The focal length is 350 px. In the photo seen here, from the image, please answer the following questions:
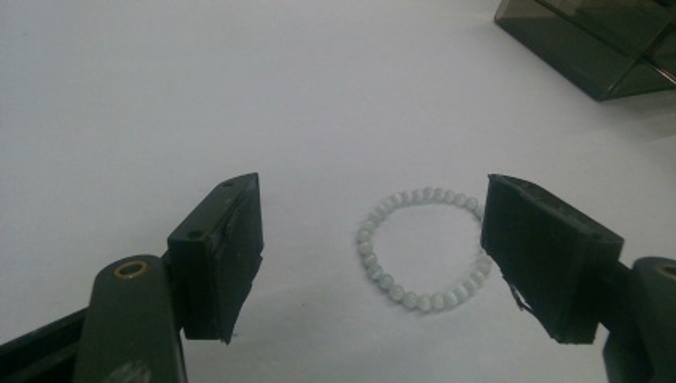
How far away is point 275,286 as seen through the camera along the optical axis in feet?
0.433

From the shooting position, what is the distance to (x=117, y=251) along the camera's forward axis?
131 millimetres

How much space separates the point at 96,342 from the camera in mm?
48

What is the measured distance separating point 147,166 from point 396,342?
0.132 meters

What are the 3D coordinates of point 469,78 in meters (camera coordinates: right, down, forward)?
(0.099, -0.085, 0.261)

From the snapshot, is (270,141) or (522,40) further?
(522,40)

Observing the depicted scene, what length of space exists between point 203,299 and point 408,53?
256 millimetres

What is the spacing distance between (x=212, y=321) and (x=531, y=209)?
75mm

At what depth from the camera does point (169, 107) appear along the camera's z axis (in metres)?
0.188

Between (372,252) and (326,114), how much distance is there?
0.314ft

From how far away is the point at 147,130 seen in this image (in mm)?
175

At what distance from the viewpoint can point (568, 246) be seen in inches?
2.77

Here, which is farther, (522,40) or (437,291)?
(522,40)

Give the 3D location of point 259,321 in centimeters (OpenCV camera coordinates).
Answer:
(-2.8, 4.6, 12.3)

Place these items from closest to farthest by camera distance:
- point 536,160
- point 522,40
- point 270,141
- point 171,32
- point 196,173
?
1. point 196,173
2. point 270,141
3. point 536,160
4. point 171,32
5. point 522,40

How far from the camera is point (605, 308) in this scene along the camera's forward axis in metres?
0.067

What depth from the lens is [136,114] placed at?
7.13 inches

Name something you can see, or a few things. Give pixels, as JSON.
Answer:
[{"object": "bracelet", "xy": [428, 246]}]
